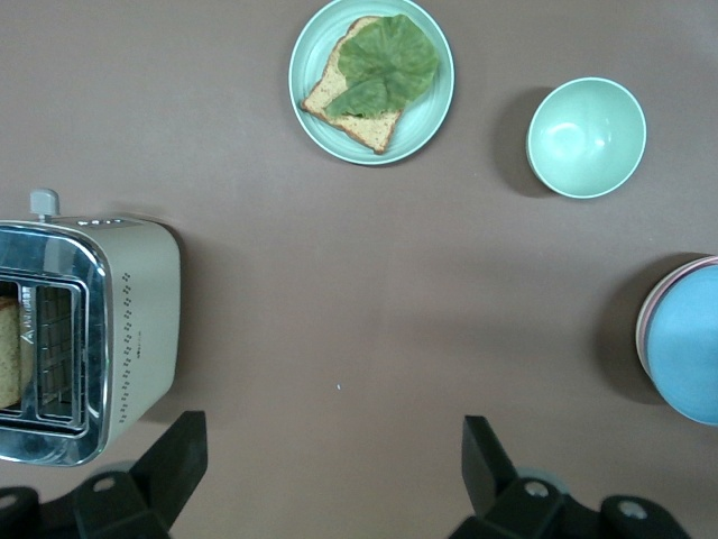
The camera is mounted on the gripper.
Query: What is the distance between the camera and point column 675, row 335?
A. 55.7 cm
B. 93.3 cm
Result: A
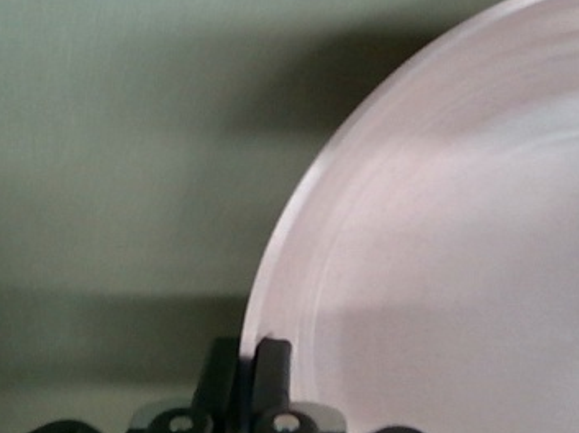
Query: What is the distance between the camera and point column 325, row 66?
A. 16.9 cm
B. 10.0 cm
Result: A
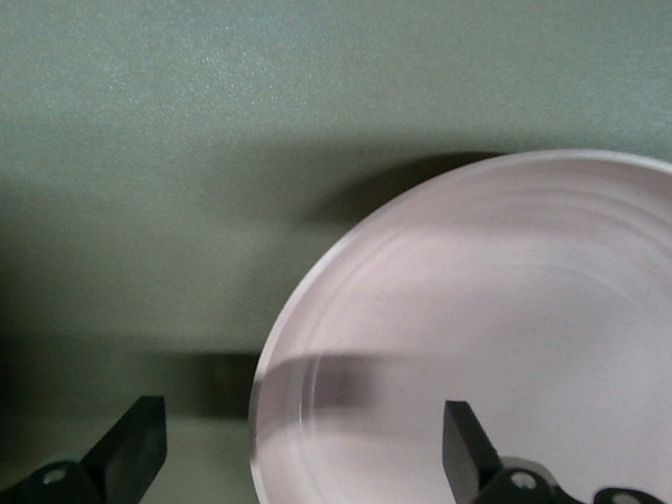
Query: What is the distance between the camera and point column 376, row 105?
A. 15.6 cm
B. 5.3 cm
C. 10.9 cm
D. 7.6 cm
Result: A
